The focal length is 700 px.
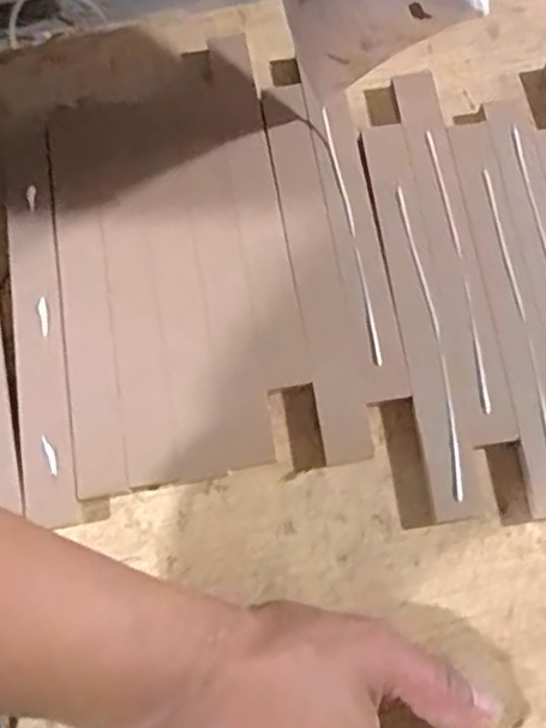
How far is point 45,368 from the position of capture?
0.991 feet

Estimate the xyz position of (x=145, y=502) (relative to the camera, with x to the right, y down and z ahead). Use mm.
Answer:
(-52, 57, 294)

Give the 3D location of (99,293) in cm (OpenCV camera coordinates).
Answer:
(-7.7, -3.1, 31.1)

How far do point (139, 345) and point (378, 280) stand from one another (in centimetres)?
10.8

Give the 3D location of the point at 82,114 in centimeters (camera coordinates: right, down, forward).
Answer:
(-9.4, -12.3, 34.4)

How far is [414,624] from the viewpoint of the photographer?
27.6cm

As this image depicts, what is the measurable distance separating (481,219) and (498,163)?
0.031m

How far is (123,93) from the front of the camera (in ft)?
1.140

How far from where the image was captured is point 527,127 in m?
0.332

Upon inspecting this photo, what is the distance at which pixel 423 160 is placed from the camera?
1.063ft

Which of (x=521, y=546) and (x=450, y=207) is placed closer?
(x=521, y=546)

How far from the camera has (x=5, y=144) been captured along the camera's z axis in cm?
33.5

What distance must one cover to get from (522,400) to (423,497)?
5.8 centimetres

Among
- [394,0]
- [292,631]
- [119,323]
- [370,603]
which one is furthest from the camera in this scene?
[119,323]

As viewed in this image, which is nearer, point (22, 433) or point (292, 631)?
point (292, 631)

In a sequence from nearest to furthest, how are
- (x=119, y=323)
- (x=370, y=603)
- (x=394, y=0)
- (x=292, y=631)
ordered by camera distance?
(x=394, y=0)
(x=292, y=631)
(x=370, y=603)
(x=119, y=323)

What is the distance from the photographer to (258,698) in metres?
0.234

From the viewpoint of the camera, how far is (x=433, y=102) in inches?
13.12

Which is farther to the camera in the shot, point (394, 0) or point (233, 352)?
point (233, 352)

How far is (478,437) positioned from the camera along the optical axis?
290 mm

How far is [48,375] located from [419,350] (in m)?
0.158

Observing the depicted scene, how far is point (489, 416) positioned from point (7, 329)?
20.8 cm

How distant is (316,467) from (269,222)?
4.39 inches
